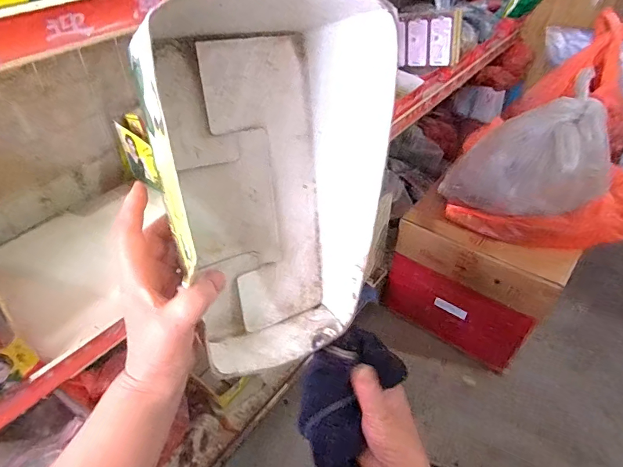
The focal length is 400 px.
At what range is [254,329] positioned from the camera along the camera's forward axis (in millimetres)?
365

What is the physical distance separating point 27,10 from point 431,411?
3.592 feet

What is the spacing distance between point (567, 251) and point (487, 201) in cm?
19.0

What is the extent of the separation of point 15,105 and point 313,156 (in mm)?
532

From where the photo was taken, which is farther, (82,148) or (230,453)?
(230,453)

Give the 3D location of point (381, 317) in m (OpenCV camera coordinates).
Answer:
(0.190, 0.238, 1.110)

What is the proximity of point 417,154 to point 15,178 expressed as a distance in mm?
1192

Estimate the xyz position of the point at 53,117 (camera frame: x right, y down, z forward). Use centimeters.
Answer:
(-42.4, -18.8, 62.7)

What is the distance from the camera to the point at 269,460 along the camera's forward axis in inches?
33.67

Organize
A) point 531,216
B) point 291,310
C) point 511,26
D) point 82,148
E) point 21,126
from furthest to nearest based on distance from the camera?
point 511,26 → point 531,216 → point 82,148 → point 21,126 → point 291,310

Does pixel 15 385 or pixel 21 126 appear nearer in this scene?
pixel 15 385

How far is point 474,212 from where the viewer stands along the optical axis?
3.092 ft

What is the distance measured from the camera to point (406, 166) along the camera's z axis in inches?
57.14

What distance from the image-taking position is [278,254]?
354mm

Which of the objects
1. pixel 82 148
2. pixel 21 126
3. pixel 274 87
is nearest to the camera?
pixel 274 87

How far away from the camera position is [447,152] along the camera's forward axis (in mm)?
1388

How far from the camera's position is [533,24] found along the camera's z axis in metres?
1.365

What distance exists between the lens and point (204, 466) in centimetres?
72.8

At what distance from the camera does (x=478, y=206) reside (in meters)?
0.935

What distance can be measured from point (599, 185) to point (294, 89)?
83.0 centimetres

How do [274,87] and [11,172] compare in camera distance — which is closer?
[274,87]

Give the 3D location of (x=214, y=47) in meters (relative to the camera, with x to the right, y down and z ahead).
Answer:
(-0.068, -0.128, 0.276)

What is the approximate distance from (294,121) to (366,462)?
0.982 ft
